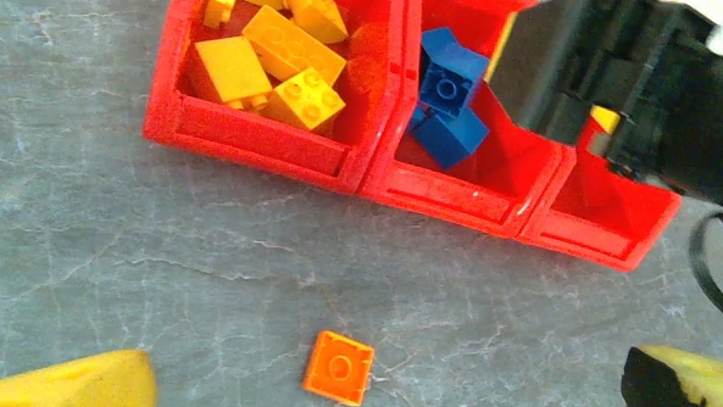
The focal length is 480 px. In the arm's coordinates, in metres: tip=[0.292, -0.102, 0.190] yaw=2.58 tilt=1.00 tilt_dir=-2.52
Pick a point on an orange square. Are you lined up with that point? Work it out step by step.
Orange square: at (340, 363)
Spot straight below the gripper: (208, 401)
Offset right in the image ≈ 0.067 m
Offset up in the image ≈ 0.020 m
Image right, in the arm's axes = (cos(yaw), sin(yaw)) = (cos(2.58), sin(2.58)) = (-0.846, 0.533)
Image up, in the arm's axes = (-sin(yaw), cos(yaw)) = (-0.533, -0.846)
Move = offset right · image right + offset up · image up = 0.067 · (-0.846, 0.533) + 0.020 · (-0.533, -0.846) = (-0.067, 0.019) m
Target = tip + move = (0.292, -0.102) + (-0.067, 0.019) = (0.225, -0.083) m
Distance to move = √((-0.067)² + 0.019²) = 0.070 m
Lined up (within 0.02 m)? 0.070 ≥ 0.02, so no
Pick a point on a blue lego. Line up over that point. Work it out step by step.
Blue lego: at (451, 68)
Spot straight below the gripper: (208, 401)
Offset right in the image ≈ 0.126 m
Offset up in the image ≈ 0.214 m
Image right, in the arm's axes = (cos(yaw), sin(yaw)) = (cos(2.58), sin(2.58)) = (-0.846, 0.533)
Image up, in the arm's axes = (-sin(yaw), cos(yaw)) = (-0.533, -0.846)
Move = offset right · image right + offset up · image up = 0.126 · (-0.846, 0.533) + 0.214 · (-0.533, -0.846) = (-0.221, -0.114) m
Target = tip + move = (0.292, -0.102) + (-0.221, -0.114) = (0.071, -0.216) m
Distance to move = √((-0.221)² + (-0.114)²) = 0.249 m
Lined up already (within 0.02 m)? 0.249 ≥ 0.02, so no
